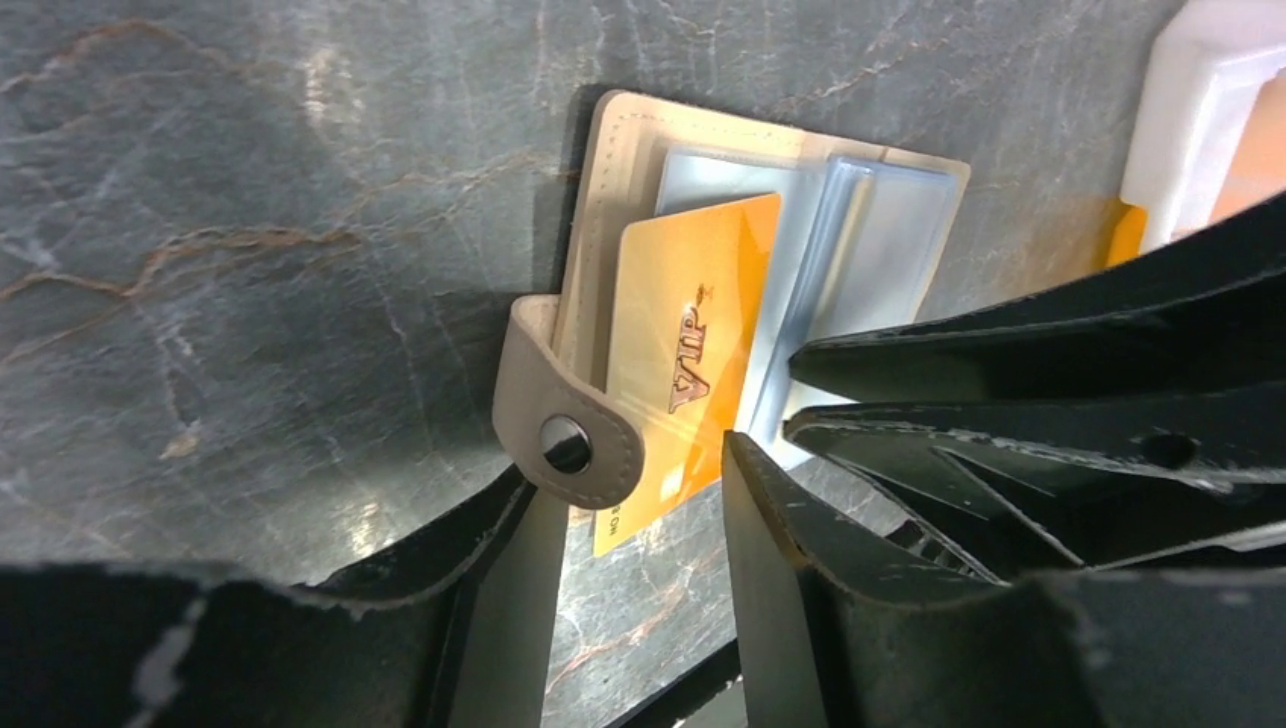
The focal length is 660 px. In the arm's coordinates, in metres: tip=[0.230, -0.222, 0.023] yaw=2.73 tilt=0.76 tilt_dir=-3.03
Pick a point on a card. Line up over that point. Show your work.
Card: at (693, 254)
Where the gripper would land: (631, 437)
Offset right in the image ≈ 0.020 m
Offset up in the image ≈ 0.039 m
Image right, in the arm's axes = (cos(yaw), sin(yaw)) = (cos(2.73), sin(2.73)) = (-0.916, 0.400)
Image up, in the arm's axes = (-sin(yaw), cos(yaw)) = (-0.400, -0.916)
Move = offset right * image right + offset up * image up = 0.020 * (-0.916, 0.400) + 0.039 * (-0.400, -0.916) = (-0.034, -0.028) m
New position = tip + move = (0.230, -0.222) + (-0.034, -0.028) = (0.196, -0.250) m
Length of the move = sqrt((-0.034)^2 + (-0.028)^2) = 0.044 m
Lined up to begin with (within 0.02 m)? 0.044 >= 0.02, so no
